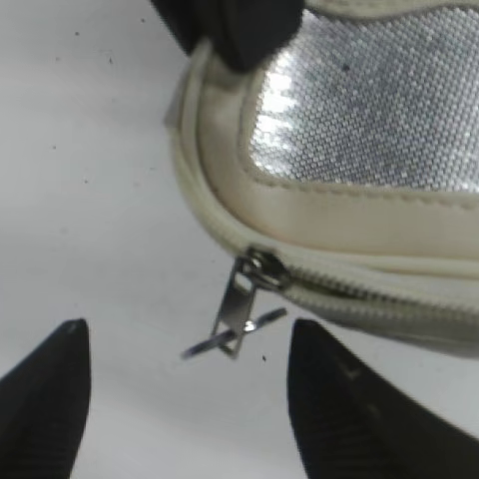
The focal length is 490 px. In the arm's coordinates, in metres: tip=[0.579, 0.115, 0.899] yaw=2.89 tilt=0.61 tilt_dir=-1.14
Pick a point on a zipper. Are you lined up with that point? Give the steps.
Zipper: at (355, 285)
Where the gripper would land if lowered straight down: (293, 309)
Offset right in the picture ≈ 0.040 m
Offset up in the picture ≈ 0.017 m
Picture right, in the arm's axes = (cos(yaw), sin(yaw)) = (cos(2.89), sin(2.89)) = (-0.969, 0.249)
Picture up, in the arm's axes = (-sin(yaw), cos(yaw)) = (-0.249, -0.969)
Move = offset right · picture right + offset up · picture up = 0.040 · (-0.969, 0.249) + 0.017 · (-0.249, -0.969) = (-0.043, -0.007) m
Target = tip + move = (0.579, 0.115) + (-0.043, -0.007) = (0.536, 0.108) m
Length of the move = √((-0.043)² + (-0.007)²) = 0.044 m
Lined up (within 0.02 m)? 0.044 ≥ 0.02, so no
